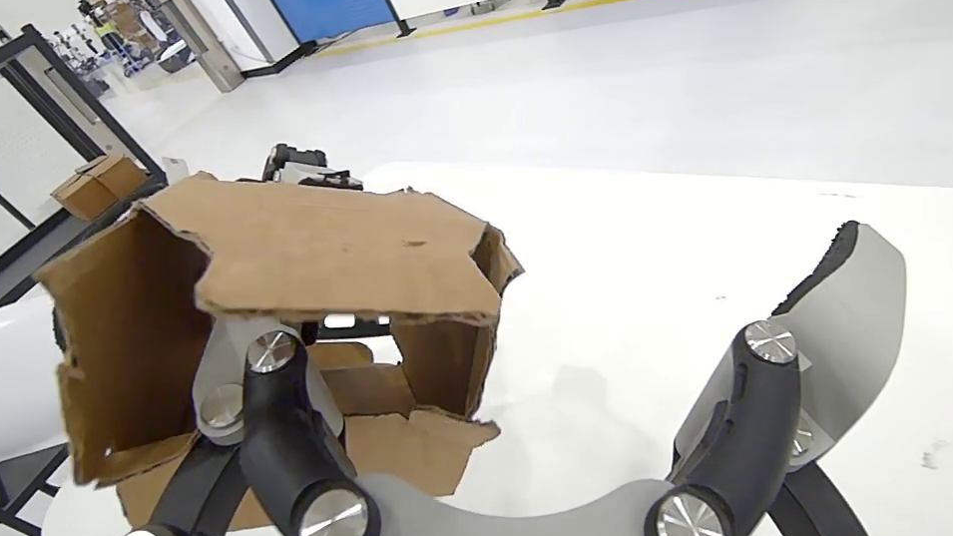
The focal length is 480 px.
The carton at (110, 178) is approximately 121 mm in width.
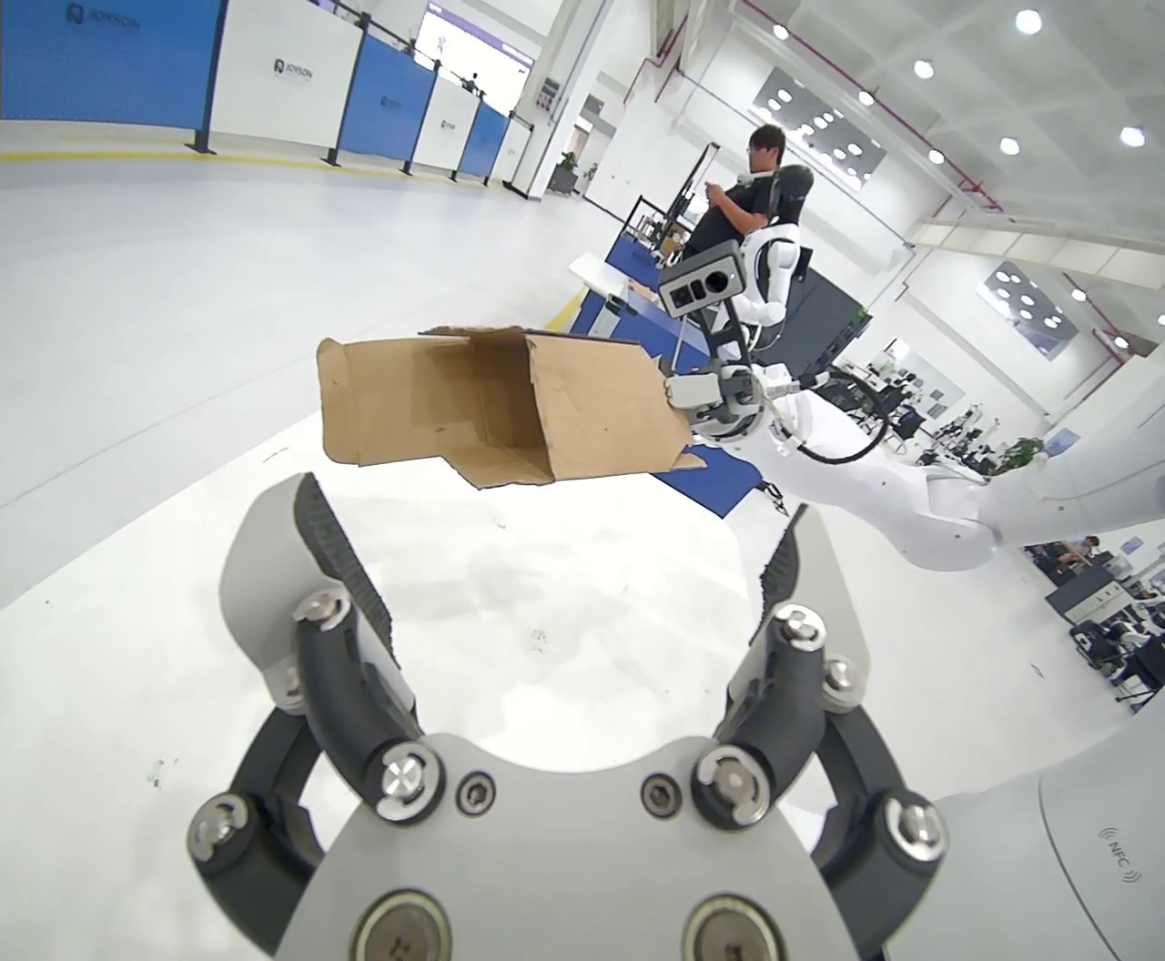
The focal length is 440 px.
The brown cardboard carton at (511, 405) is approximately 84 mm in width.
